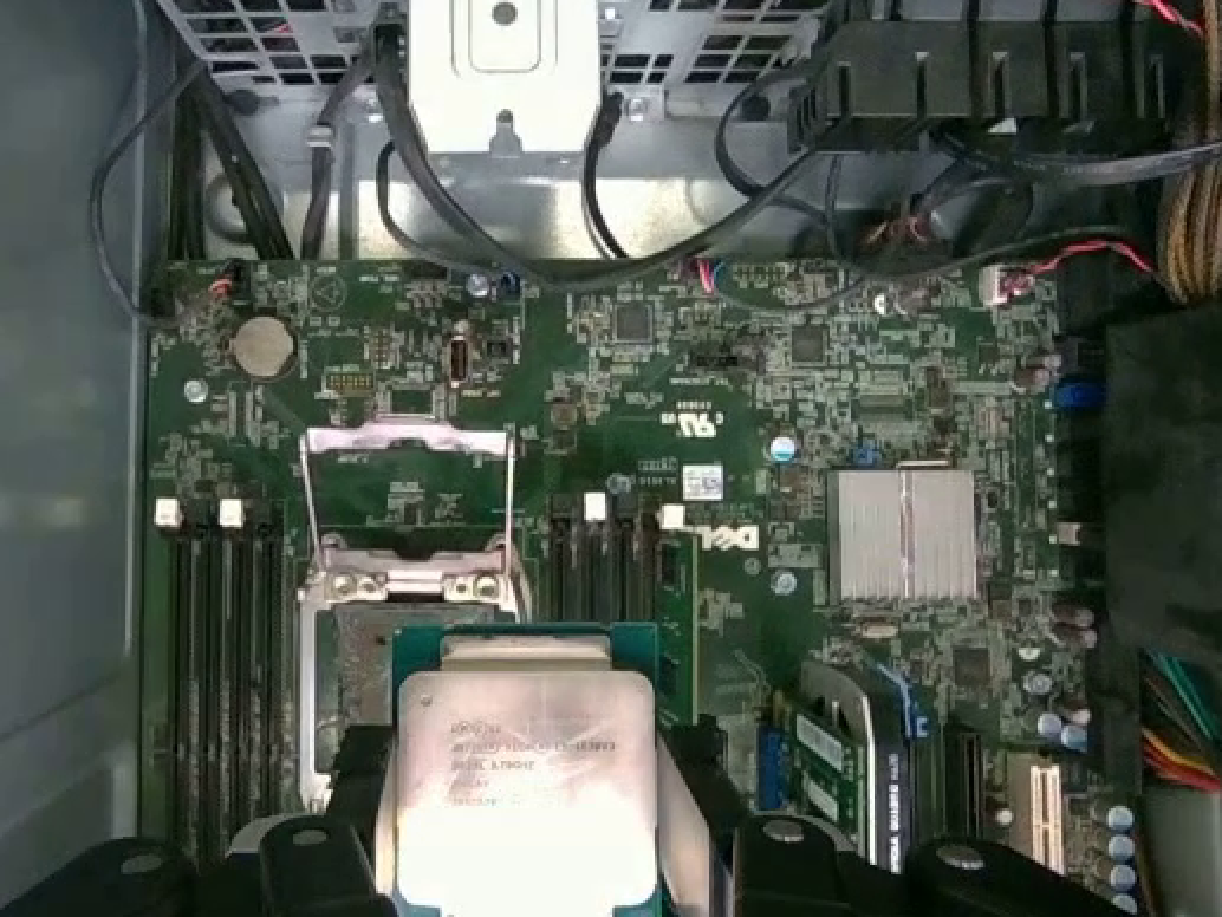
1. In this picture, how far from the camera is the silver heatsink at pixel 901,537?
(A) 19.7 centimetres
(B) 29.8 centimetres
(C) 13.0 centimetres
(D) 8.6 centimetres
B
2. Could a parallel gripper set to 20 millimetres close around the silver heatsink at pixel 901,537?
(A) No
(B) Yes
A
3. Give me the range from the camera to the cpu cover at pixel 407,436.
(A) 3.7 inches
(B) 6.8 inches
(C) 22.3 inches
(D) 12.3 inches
D
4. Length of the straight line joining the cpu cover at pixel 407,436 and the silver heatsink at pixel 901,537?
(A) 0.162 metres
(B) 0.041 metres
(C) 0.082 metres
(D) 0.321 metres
A
